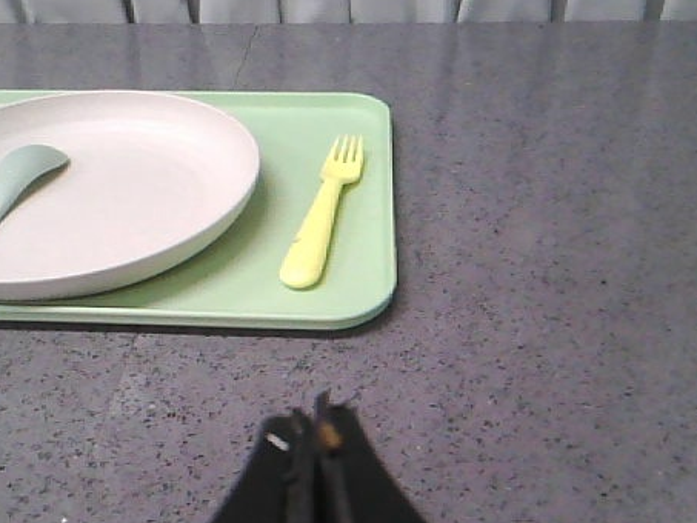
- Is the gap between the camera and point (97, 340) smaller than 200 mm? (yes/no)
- no
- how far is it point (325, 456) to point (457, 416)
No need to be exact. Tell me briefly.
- It comes to 239 mm.
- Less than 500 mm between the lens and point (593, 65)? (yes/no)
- no
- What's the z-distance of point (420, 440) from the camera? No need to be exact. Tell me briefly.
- 316 mm, roughly.
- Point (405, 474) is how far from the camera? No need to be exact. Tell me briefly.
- Roughly 302 mm from the viewpoint.
